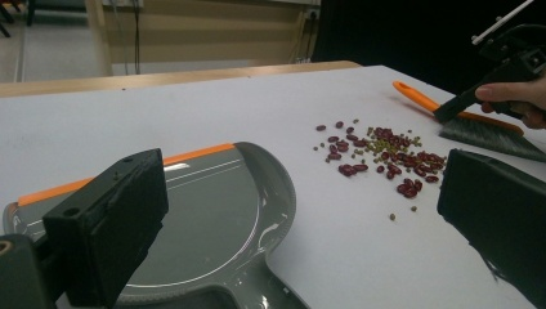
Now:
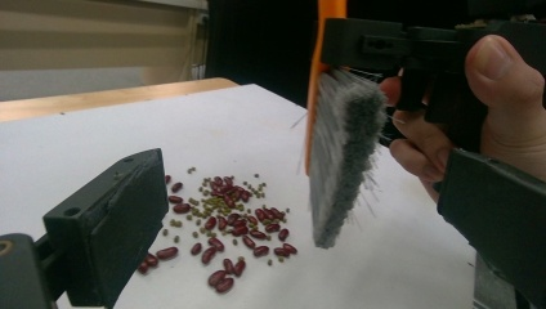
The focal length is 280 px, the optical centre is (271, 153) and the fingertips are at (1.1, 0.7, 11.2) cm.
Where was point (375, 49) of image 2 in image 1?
out of view
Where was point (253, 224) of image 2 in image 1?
[418, 162]
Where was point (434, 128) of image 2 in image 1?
out of view
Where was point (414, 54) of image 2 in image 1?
out of view
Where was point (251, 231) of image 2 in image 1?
[419, 165]
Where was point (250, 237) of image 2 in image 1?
[419, 169]
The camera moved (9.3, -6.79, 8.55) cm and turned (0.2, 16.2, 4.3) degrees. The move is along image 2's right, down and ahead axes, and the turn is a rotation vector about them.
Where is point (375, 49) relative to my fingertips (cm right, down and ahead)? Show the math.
In image 1: out of view, so can't triangulate
Depth: about 13.9 cm
Right of the camera = (x - centre x) * depth / focal length = (375 - 271) * 13.9 / 280 = 5.2 cm
Down from the camera = (y - centre y) * depth / focal length = (49 - 153) * 13.9 / 280 = -5.2 cm
Offset = (right, down, depth) - fingertips = (5.2, -5.2, 13.9) - (1.1, 0.7, 11.2) = (4.1, -5.9, 2.7) cm
Between the fingers? no
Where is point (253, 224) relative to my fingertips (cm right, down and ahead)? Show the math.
In image 1: (418, 162)
Lens distortion: small
Corrected for the turn = (418, 162) rotated by (-0.2, -16.2, -4.3) degrees = (328, 155)
Shift in x = 328 - 253 = 75 px
Pixels from centre = 328 - 271 = 57 px
Depth = (focal length * move right - pixels from centre * move ahead) / shift = (280 * 9.3 - 57 * 8.55) / 75 = (2604 - 487.35) / 75 = 2116.65 / 75 = 28.2 cm
Right of the camera = (x - centre x) * depth / focal length = (253 - 271) * 28.2 / 280 = -1.8 cm
Down from the camera = (y - centre y) * depth / focal length = (224 - 153) * 28.2 / 280 = 7.2 cm
Offset = (right, down, depth) - fingertips = (-1.8, 7.2, 28.2) - (1.1, 0.7, 11.2) = (-2.9, 6.5, 17.0) cm
Between the fingers? no
